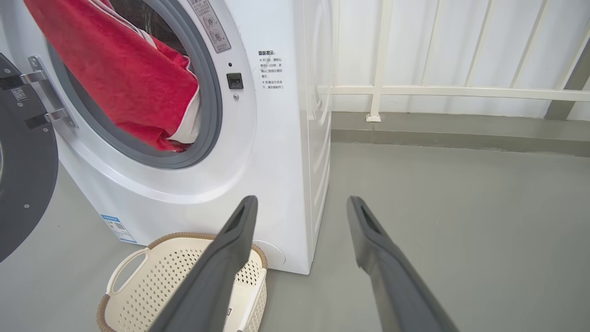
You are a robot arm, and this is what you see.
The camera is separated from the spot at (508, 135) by ninety-eight centimetres.
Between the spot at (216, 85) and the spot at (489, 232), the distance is eighty-three centimetres.
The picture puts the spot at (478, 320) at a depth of forty-eight centimetres.
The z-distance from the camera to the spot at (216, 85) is thirty-five centimetres.
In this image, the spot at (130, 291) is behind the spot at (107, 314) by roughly seven centimetres.
